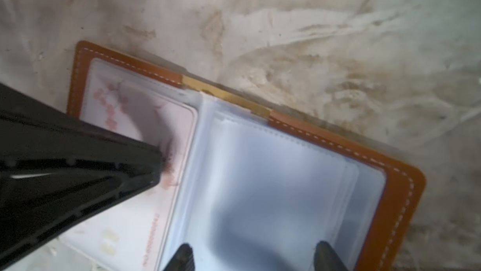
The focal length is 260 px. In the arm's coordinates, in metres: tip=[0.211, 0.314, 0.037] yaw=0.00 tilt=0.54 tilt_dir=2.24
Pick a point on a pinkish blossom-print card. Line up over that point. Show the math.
Pinkish blossom-print card: pixel (120, 237)
Where the gripper would land: (266, 234)
Error right in the picture ≈ -0.078 m
Error up in the picture ≈ -0.015 m
Picture right, in the arm's axes = (cos(yaw), sin(yaw)) = (cos(0.00), sin(0.00)) = (1.000, 0.000)
Picture up, in the arm's axes = (-sin(yaw), cos(yaw)) = (0.000, 1.000)
Move = error right × picture right + error up × picture up = -0.078 × (1.000, 0.000) + (-0.015) × (0.000, 1.000) = (-0.078, -0.015) m
New position = tip + move = (0.211, 0.314) + (-0.078, -0.015) = (0.133, 0.299) m
Length of the move = √((-0.078)² + (-0.015)²) = 0.079 m
Lined up to begin with (within 0.02 m)? 0.079 ≥ 0.02, so no
